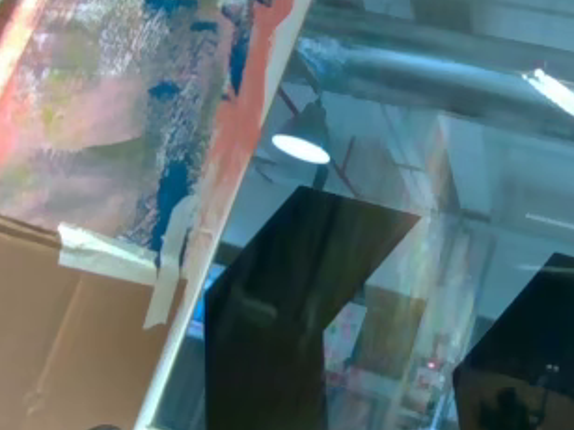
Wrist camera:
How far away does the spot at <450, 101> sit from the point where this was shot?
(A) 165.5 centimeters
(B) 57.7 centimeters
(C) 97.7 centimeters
C
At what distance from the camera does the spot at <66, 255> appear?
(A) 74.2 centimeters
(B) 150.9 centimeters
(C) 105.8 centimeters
A
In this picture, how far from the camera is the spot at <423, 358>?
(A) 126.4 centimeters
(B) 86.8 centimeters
B
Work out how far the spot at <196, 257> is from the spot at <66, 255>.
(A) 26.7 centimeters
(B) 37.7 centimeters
A
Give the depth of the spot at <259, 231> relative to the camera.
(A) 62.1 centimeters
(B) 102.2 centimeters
B
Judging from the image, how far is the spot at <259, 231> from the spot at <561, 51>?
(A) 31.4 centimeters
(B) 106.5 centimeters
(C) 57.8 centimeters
C
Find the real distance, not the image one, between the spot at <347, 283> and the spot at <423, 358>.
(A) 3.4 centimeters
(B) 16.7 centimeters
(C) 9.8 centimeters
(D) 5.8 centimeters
B
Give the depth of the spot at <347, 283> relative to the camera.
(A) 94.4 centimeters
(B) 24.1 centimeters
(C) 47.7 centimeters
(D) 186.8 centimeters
A
